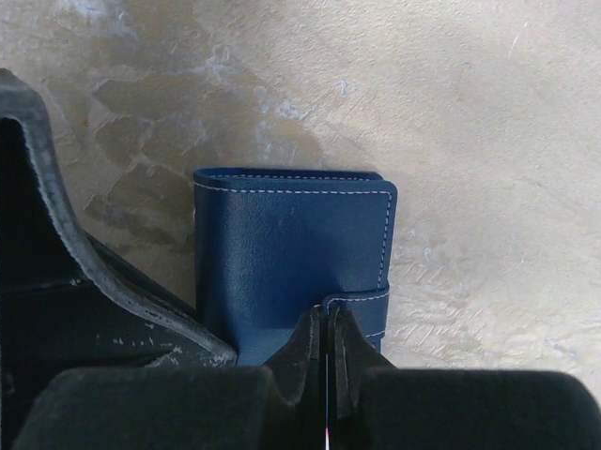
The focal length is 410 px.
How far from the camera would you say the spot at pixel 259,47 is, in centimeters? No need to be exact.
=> 15cm.
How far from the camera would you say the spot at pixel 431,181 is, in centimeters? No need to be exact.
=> 17cm.
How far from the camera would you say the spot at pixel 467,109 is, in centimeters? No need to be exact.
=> 17cm.
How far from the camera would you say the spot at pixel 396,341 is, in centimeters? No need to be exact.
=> 19cm.
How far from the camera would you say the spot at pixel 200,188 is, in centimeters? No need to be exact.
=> 14cm.
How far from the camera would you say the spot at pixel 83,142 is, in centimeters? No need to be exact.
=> 15cm.
